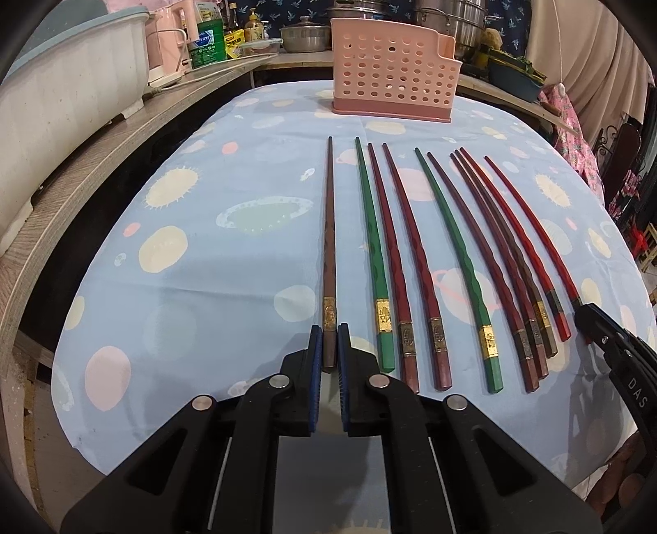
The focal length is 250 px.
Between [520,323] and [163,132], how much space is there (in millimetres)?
468

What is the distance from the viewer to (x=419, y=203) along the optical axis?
0.19m

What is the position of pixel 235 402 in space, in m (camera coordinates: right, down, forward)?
(-0.029, 0.043, 0.067)

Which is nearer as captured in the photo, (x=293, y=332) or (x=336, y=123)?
(x=293, y=332)

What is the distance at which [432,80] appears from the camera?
0.26m

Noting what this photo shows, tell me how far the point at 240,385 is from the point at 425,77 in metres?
0.39

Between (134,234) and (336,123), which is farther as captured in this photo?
(336,123)

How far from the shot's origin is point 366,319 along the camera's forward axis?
0.13 m

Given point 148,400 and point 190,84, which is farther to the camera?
point 190,84

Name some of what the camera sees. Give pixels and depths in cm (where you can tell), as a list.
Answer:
- wooden counter [82, 177]
- pink perforated utensil holder [390, 78]: 26.4 cm
- white tub [61, 95]
- blue patterned tablecloth [205, 263]: 15.7 cm

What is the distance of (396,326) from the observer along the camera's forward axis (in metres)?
0.13

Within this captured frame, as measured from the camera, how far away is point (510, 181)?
22.0 centimetres

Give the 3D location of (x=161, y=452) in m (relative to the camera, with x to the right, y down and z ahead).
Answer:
(-0.043, 0.047, 0.040)

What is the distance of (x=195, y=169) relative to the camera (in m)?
0.23

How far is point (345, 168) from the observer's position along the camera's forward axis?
21.9 centimetres

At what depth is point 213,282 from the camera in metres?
0.15

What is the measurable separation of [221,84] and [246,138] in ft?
0.63
